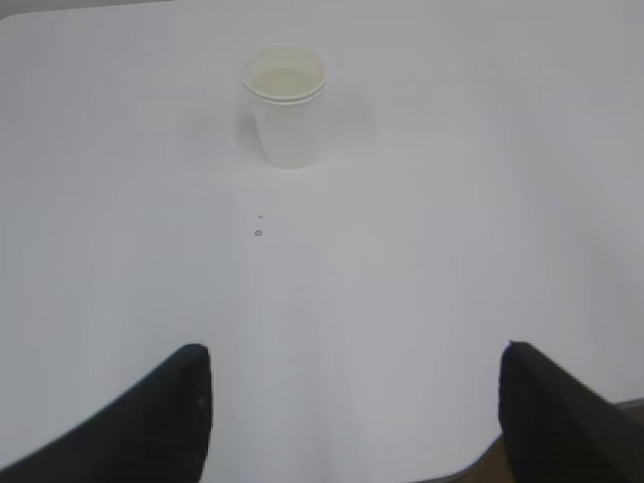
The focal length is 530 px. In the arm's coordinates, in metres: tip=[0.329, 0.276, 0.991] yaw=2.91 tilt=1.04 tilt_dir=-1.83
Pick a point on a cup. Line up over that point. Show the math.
Cup: at (283, 75)
Spot straight below the gripper: below the image
Gap right in the image ≈ -0.053 m
Gap up in the image ≈ 0.350 m
Image right, in the arm's axes = (cos(yaw), sin(yaw)) = (cos(2.91), sin(2.91)) = (-0.973, 0.230)
Image up, in the arm's axes = (-sin(yaw), cos(yaw)) = (-0.230, -0.973)
Move = gap right × image right + gap up × image up = -0.053 × (-0.973, 0.230) + 0.350 × (-0.230, -0.973) = (-0.029, -0.353) m
New position = tip + move = (0.329, 0.276) + (-0.029, -0.353) = (0.300, -0.077) m
Distance to move = √((-0.029)² + (-0.353)²) = 0.354 m
Lined up before the move (within 0.02 m)? 0.354 ≥ 0.02, so no
